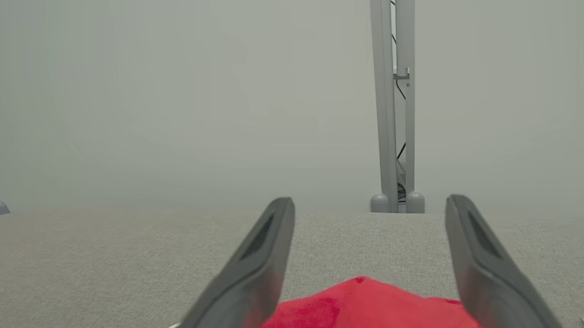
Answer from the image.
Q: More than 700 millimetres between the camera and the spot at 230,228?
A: no
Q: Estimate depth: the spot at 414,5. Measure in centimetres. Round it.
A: 63 centimetres
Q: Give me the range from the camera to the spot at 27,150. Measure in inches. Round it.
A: 39 inches
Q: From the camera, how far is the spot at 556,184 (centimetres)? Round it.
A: 67 centimetres
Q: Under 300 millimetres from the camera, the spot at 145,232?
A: no
